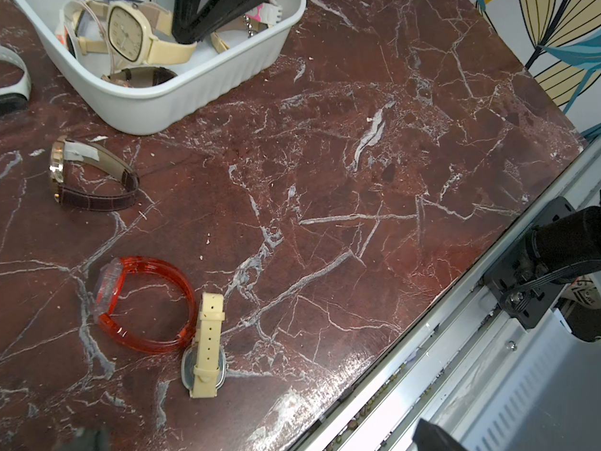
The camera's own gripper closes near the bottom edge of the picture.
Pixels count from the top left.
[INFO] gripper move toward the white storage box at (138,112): 3.9 inches left, 2.7 inches up, 8.6 inches forward
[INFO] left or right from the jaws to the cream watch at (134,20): Left
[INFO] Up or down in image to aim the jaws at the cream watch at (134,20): Up
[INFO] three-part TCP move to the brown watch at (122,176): 4.6 inches left, 0.9 inches up, 8.3 inches forward
